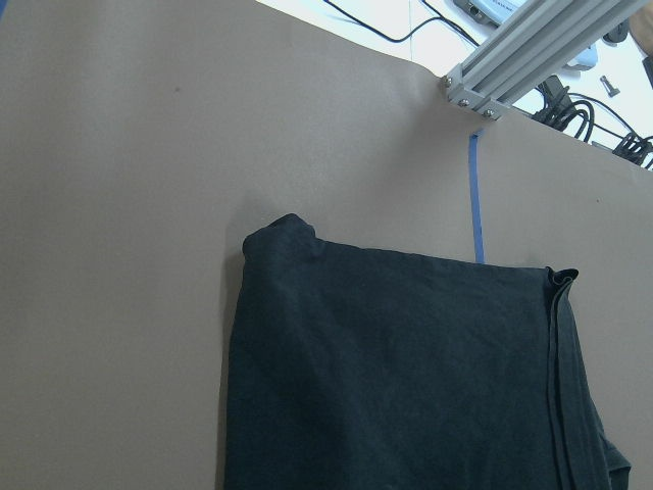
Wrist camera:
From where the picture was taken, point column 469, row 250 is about 16.7in away.
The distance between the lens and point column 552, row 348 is 16.4in.
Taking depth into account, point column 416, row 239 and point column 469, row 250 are 2.3in apart.
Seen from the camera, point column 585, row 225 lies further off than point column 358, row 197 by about 4.9in.
